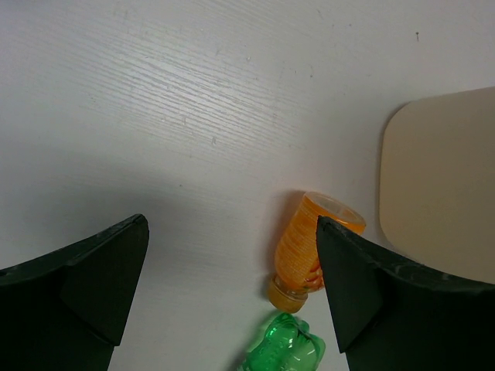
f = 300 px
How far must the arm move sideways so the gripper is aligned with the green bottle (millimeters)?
Right 52mm.

